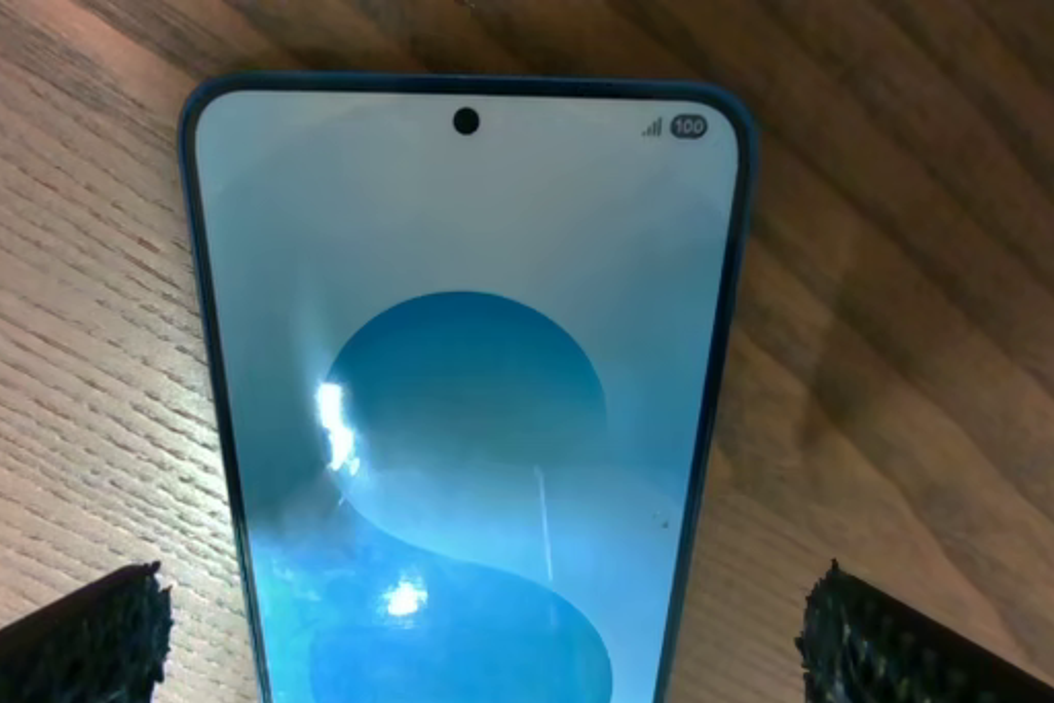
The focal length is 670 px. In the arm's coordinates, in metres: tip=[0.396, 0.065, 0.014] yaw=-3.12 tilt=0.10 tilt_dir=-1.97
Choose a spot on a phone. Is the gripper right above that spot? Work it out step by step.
Phone: pixel (469, 412)
Going straight down, the gripper lands at: (481, 542)
Error right in the picture ≈ -0.002 m
Error up in the picture ≈ 0.023 m
Picture right, in the arm's axes = (cos(yaw), sin(yaw)) = (cos(-3.12), sin(-3.12)) = (-1.000, -0.022)
Picture up, in the arm's axes = (-sin(yaw), cos(yaw)) = (0.022, -1.000)
Move = error right × picture right + error up × picture up = -0.002 × (-1.000, -0.022) + 0.023 × (0.022, -1.000) = (0.003, -0.023) m
New position = tip + move = (0.396, 0.065) + (0.003, -0.023) = (0.399, 0.042) m
Length of the move = √(0.003² + (-0.023)²) = 0.023 m
Lined up (within 0.02 m)? 0.023 ≥ 0.02, so no
